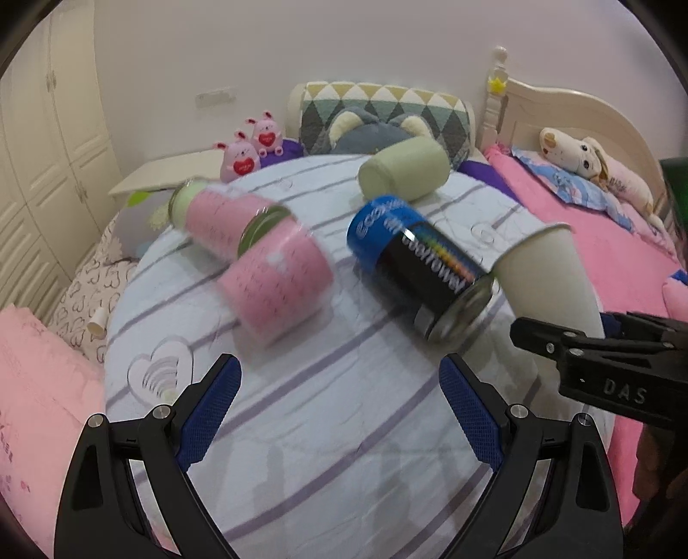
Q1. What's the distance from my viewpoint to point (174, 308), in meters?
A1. 0.197 m

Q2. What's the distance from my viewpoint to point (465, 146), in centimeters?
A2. 83.4 cm

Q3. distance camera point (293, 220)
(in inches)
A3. 6.8 in

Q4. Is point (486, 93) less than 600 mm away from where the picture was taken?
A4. no

